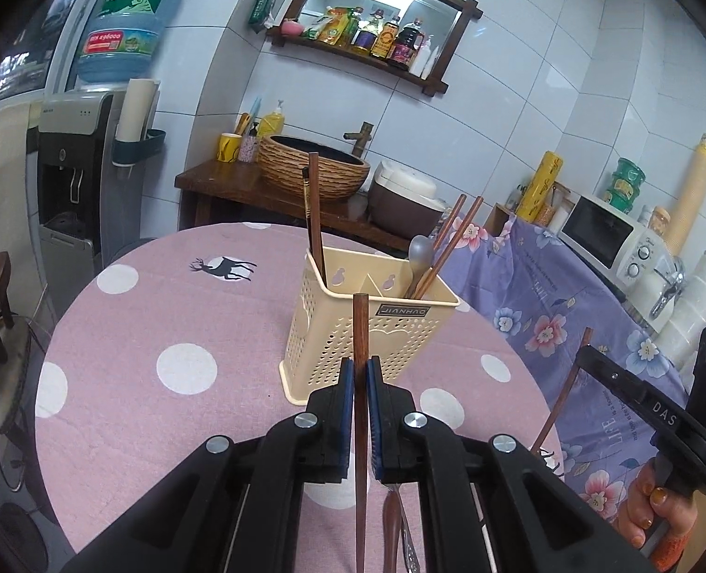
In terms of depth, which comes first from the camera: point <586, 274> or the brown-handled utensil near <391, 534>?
The brown-handled utensil near <391, 534>.
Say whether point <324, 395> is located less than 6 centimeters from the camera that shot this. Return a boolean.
False
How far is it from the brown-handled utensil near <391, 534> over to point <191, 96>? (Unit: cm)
~104 centimeters.
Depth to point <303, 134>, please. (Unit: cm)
~107 centimeters.
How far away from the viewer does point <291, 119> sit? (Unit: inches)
~40 inches.
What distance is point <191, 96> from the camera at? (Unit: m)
~0.61 meters.
